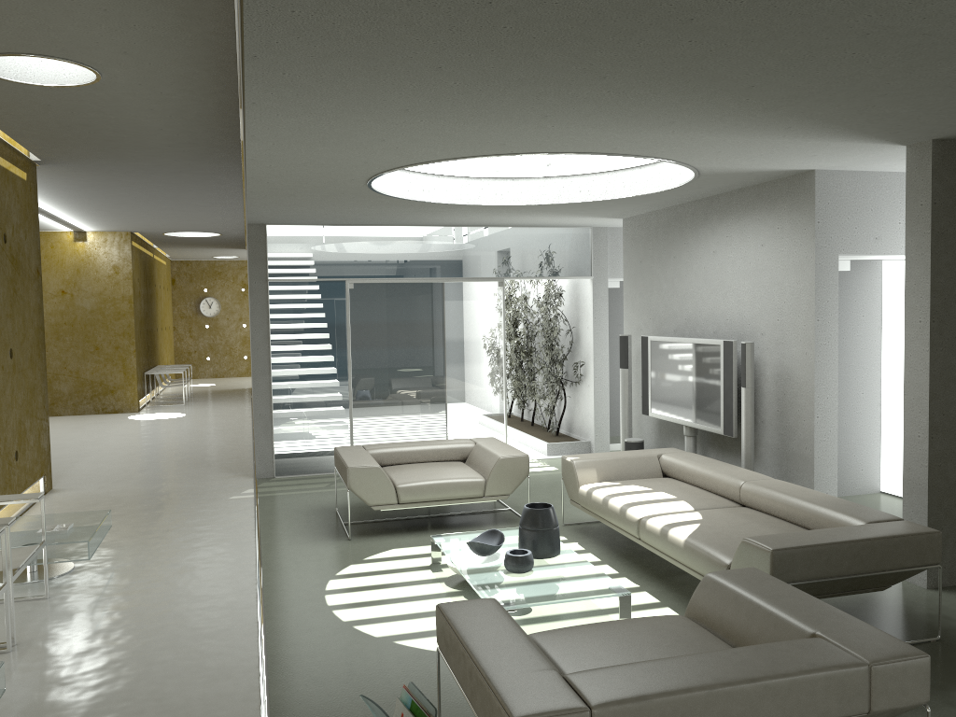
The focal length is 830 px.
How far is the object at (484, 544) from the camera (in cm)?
525.1
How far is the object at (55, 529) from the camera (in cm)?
563.1
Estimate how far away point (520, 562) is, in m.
4.849
